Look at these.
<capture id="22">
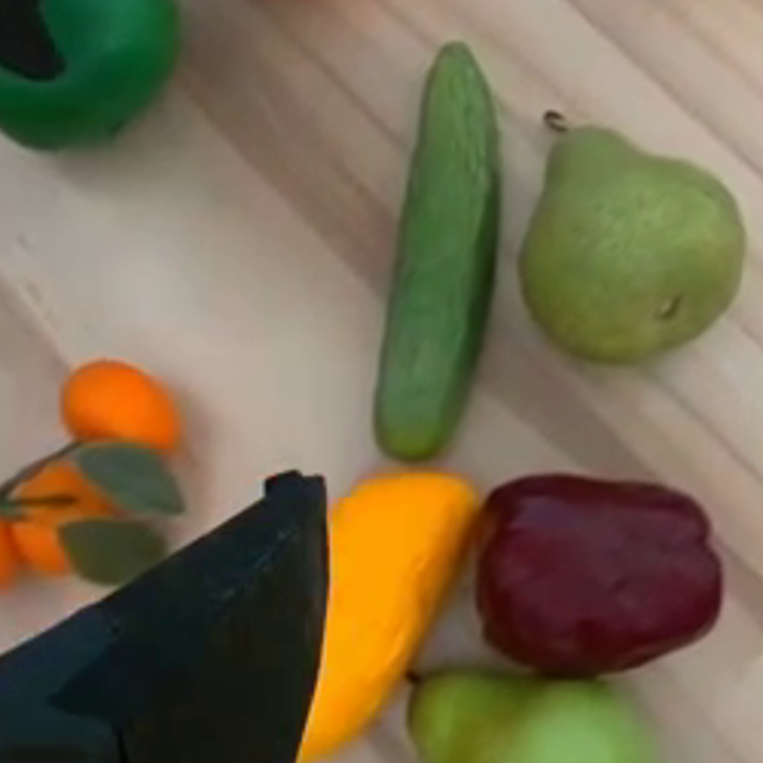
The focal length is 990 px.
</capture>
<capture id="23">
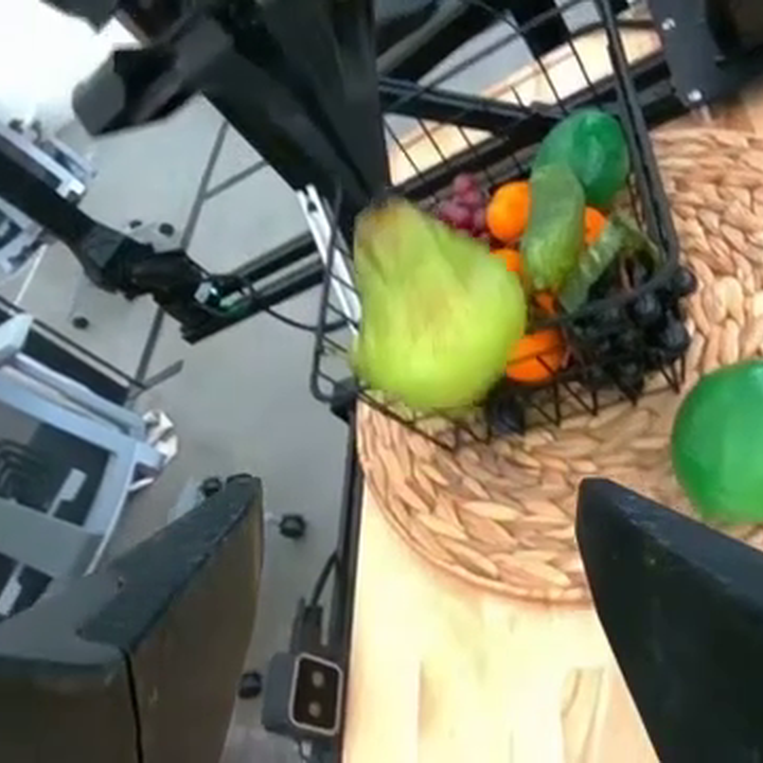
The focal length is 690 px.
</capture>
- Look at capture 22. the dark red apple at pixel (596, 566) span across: 0.080 m
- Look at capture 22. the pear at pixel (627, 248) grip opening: 0.076 m
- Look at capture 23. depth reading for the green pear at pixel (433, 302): 0.269 m
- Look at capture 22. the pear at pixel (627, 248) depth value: 0.326 m
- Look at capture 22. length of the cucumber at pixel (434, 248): 0.159 m
